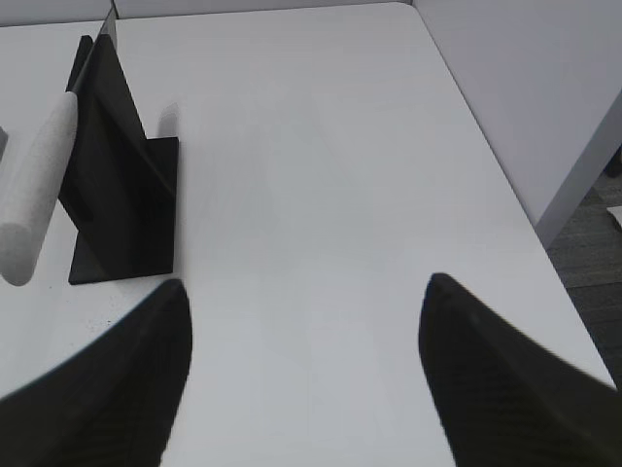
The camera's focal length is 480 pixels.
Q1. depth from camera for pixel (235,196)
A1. About 0.434 metres from the camera.

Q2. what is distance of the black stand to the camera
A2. Approximately 0.376 metres.

